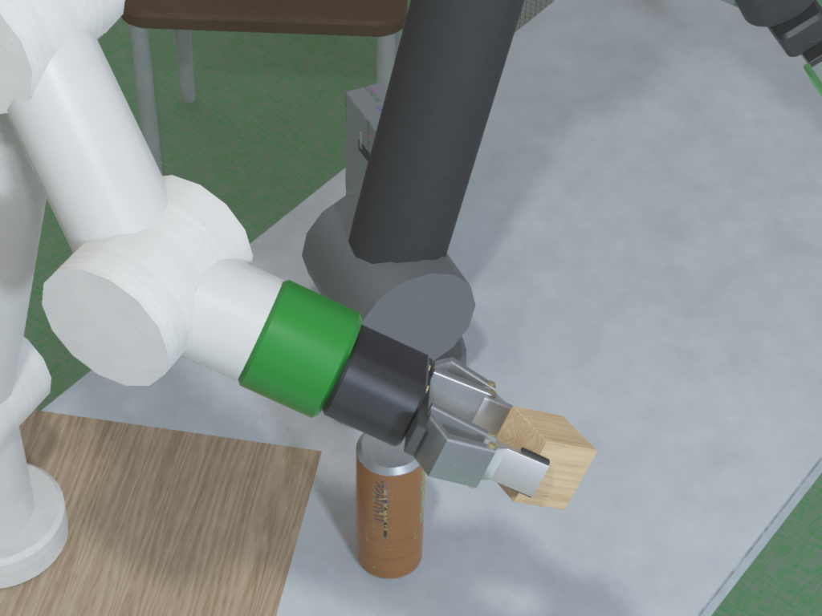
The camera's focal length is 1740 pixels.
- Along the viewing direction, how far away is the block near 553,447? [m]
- 1.00 meters.
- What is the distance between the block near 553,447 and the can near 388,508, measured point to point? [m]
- 0.34 meters.
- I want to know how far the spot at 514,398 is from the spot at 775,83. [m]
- 0.56 meters.
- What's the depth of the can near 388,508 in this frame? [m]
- 1.31 meters.
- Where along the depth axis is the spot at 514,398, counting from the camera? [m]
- 1.53 meters.
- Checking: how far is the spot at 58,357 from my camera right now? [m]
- 2.74 meters.
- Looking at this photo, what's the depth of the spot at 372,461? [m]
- 1.29 meters.
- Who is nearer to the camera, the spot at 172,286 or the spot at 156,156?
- The spot at 172,286.
